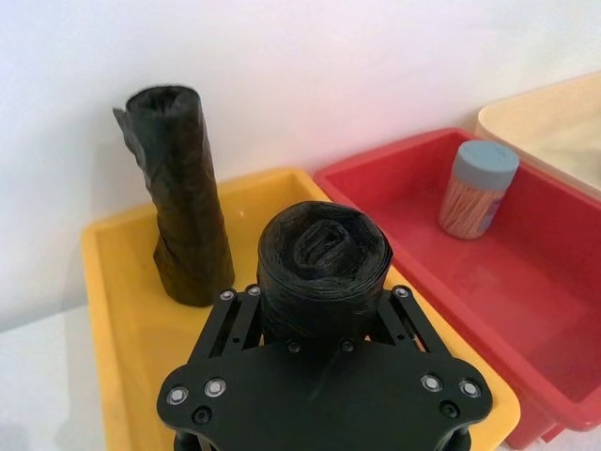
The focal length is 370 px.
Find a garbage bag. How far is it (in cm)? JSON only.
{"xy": [324, 254], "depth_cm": 12.9}
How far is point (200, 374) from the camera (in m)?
0.11
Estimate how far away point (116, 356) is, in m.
0.20
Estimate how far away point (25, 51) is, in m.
0.20
